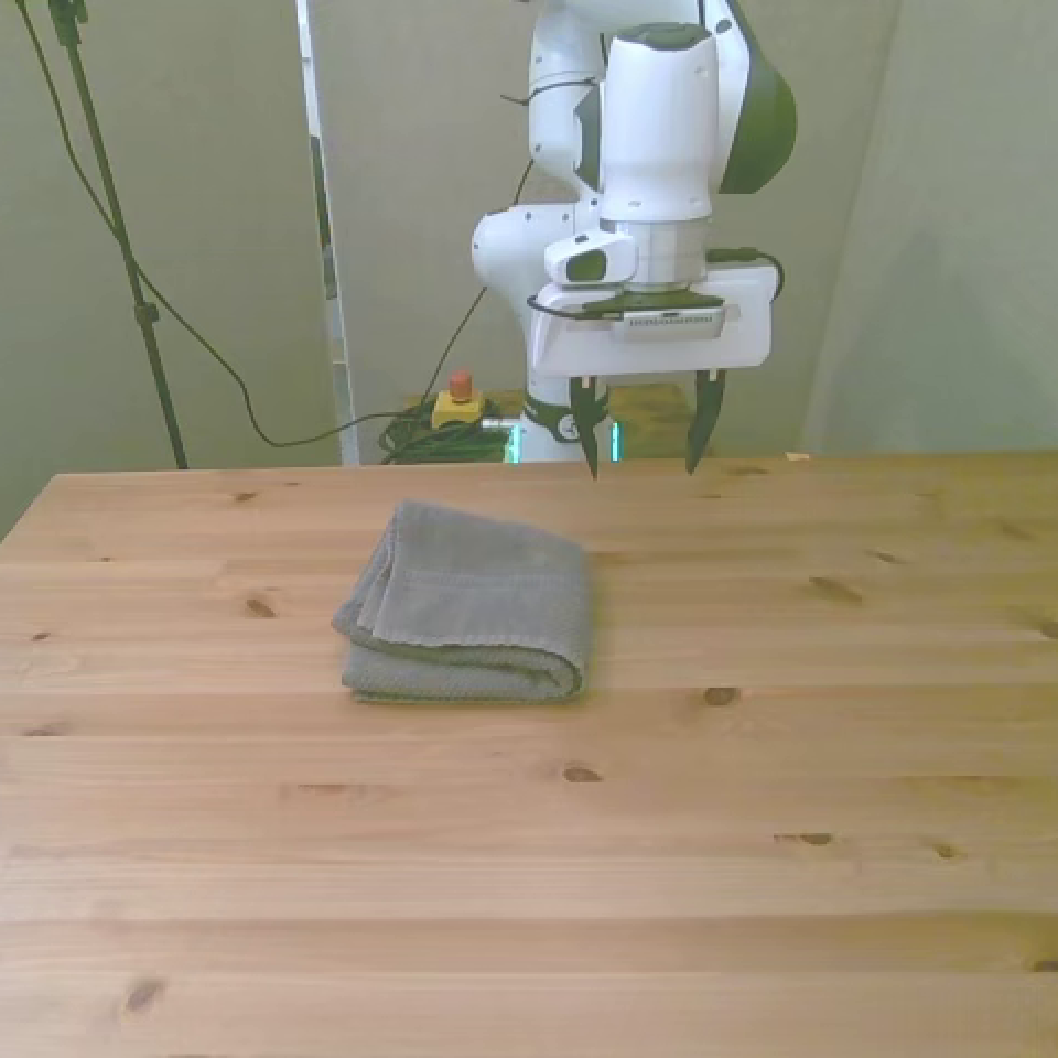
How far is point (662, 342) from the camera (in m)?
0.71
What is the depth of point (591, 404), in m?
0.75
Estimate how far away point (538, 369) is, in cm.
72.6
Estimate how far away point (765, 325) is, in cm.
70.7
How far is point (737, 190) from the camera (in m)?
0.74
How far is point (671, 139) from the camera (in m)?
0.62
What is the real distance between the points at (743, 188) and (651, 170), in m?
0.14
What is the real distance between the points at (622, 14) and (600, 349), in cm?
34.7
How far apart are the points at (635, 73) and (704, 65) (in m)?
0.05
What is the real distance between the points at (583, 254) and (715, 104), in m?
0.14
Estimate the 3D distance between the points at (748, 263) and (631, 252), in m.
0.11
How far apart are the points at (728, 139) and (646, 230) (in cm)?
12.5
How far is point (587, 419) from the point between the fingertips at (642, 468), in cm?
7.6
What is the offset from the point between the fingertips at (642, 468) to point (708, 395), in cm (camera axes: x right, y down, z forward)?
4.6, -5.9, -4.4
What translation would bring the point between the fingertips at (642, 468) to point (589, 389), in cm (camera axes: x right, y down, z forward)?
-5.6, -6.4, -4.6
